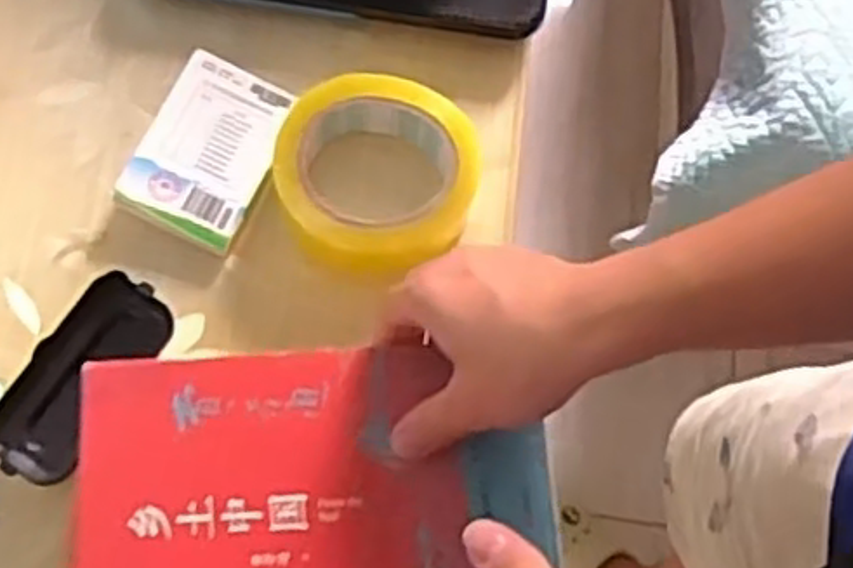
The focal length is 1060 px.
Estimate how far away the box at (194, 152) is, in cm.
61.0
